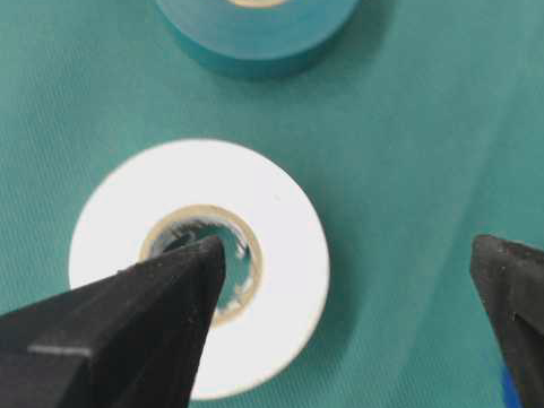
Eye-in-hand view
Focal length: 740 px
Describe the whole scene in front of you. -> A roll of white tape lies flat on a green surface, with one of your dark gripper fingers reaching over it from the lower left and the other at the right edge. Part of a teal roll, which looks like tape, shows at the top of the view. A bit of something blue is visible at the lower right, partly hidden by your right finger.
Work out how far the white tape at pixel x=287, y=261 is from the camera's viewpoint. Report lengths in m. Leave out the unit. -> 0.219
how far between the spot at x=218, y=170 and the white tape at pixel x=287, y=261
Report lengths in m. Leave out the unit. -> 0.035
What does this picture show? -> It shows your two dark gripper fingers above a green surface with a white roll of tape and part of a teal roll on it.
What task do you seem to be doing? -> You seem to be about to pick up, or have just let go of, a roll of white tape.
